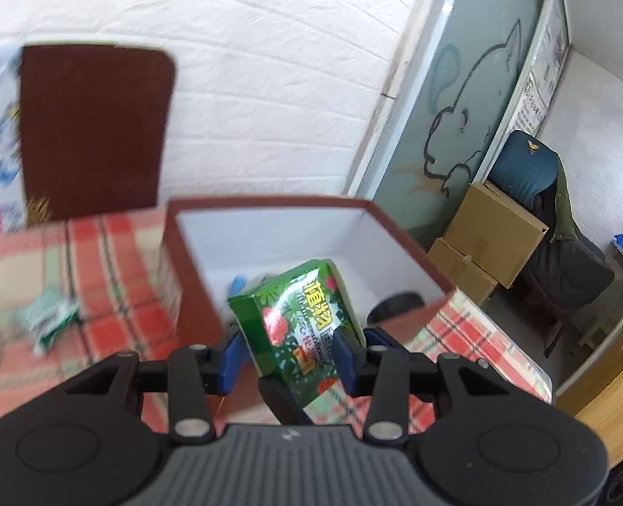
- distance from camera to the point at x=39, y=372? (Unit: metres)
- It's about 0.194 metres away.
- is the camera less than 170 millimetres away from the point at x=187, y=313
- no
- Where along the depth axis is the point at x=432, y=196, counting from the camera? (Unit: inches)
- Approximately 45.1 inches.
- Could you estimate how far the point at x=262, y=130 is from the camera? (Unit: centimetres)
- It's 52.4 centimetres away.
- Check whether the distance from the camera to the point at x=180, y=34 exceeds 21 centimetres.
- yes
